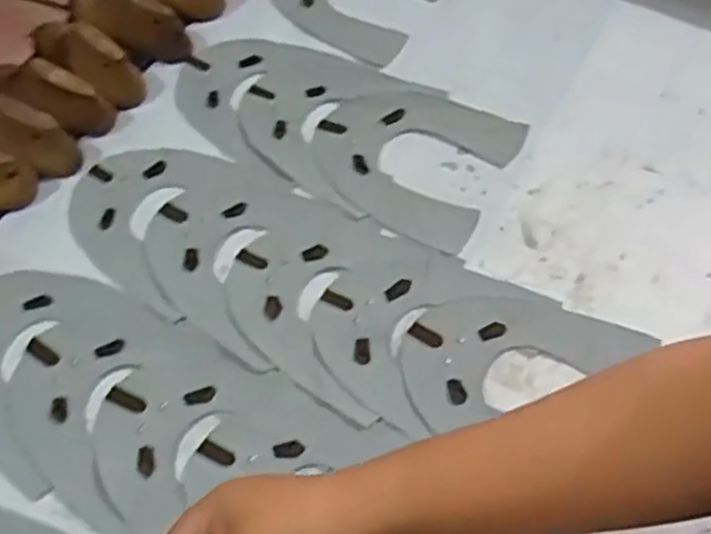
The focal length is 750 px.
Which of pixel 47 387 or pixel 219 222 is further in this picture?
pixel 219 222

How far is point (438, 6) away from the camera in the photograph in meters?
0.743

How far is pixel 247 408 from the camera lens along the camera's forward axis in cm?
52.1

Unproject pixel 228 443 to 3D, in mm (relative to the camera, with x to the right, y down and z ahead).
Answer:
(-86, 121, 509)

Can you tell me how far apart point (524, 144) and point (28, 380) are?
433 millimetres

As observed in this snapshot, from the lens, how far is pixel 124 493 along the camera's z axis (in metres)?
0.494

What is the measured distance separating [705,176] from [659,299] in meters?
0.128

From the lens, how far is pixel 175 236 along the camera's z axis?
609mm

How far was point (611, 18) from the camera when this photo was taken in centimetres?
73.0

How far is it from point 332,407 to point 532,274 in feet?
0.610

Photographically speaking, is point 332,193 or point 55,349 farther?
point 332,193

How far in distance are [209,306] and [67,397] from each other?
0.118 m

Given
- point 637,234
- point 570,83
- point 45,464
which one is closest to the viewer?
point 45,464

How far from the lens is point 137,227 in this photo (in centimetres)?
61.5

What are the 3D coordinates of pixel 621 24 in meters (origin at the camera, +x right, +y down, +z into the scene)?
(0.255, -0.232, 0.726)

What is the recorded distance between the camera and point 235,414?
20.44 inches

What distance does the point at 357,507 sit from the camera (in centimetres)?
36.2

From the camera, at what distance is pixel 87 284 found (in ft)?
1.912

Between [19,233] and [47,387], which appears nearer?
[47,387]

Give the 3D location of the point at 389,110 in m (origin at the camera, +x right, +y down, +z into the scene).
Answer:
(0.030, -0.137, 0.668)

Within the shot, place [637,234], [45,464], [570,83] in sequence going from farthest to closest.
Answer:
[570,83]
[637,234]
[45,464]

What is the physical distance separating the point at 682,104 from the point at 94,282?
0.519m

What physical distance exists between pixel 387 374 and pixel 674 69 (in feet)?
1.310
